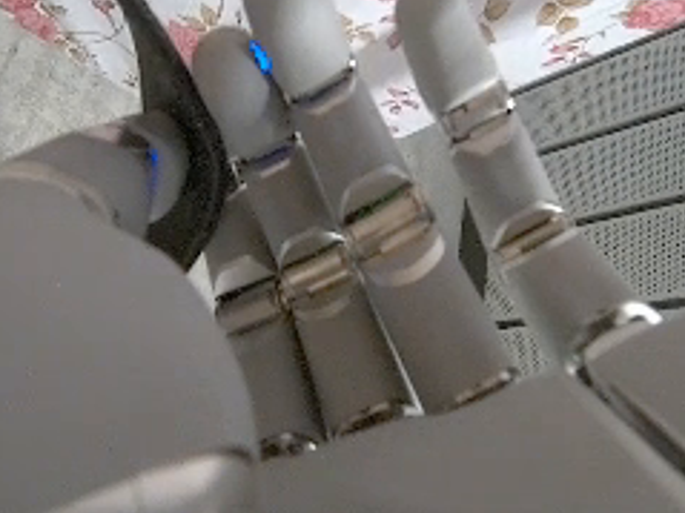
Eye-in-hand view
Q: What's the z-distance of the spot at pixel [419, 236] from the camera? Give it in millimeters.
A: 112 mm.
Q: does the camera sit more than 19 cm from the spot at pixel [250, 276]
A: No.
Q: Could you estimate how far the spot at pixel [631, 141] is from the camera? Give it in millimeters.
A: 1383 mm.
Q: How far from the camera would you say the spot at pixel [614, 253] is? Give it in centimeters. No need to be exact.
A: 130 cm.
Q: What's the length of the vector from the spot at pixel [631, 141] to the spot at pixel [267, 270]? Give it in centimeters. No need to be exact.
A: 142 cm.
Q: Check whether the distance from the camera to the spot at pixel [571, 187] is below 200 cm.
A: Yes.
